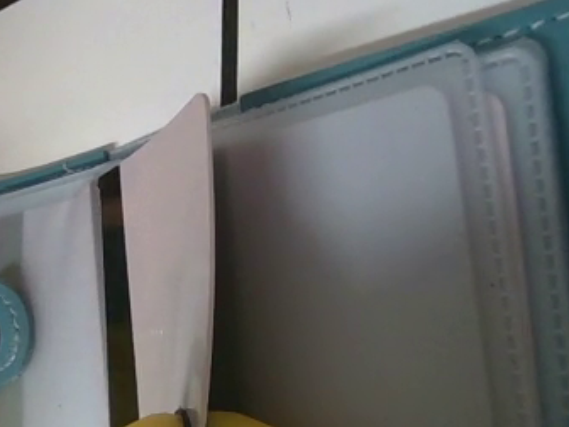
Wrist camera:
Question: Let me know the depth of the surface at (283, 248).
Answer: about 4.1 in

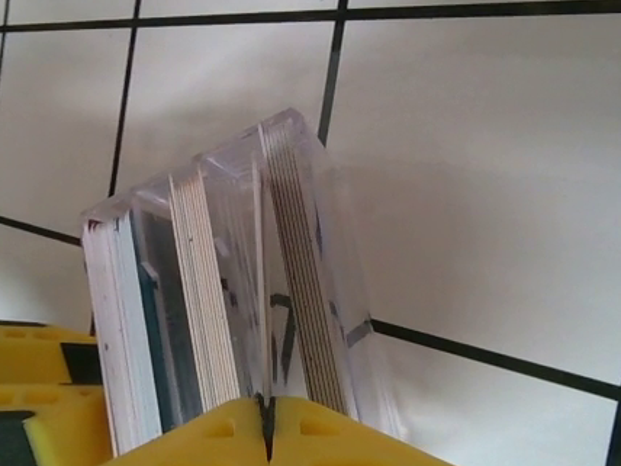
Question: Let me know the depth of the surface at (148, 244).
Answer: about 6.5 in

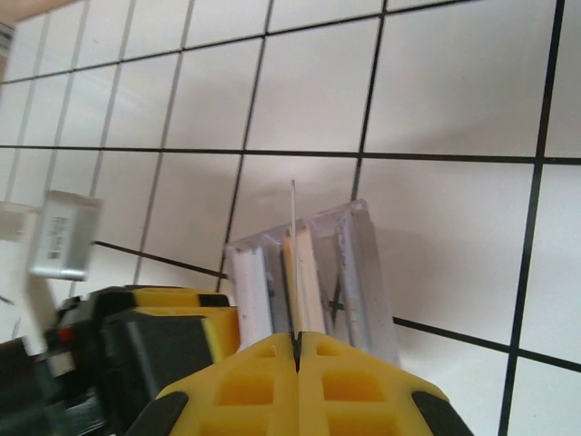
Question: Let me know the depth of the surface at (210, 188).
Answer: about 11.9 in

